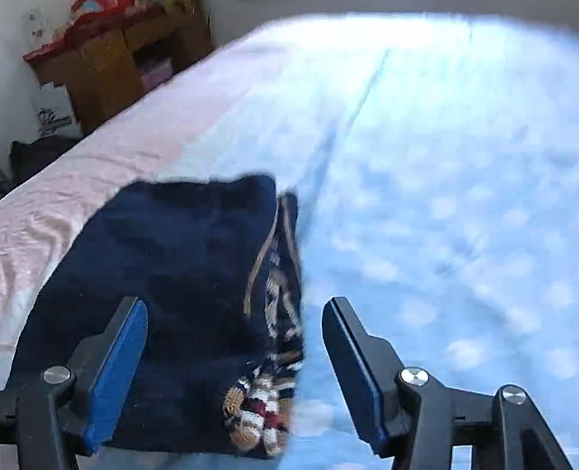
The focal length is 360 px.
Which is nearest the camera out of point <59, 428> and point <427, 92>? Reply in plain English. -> Measured from the camera, the closer of point <59, 428> and point <427, 92> is point <59, 428>.
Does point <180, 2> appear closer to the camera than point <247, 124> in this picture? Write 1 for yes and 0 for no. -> 0
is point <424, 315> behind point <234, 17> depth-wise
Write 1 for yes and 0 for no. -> 0
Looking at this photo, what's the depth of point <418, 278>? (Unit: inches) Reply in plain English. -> From the lens, point <418, 278> is about 11.5 inches away.
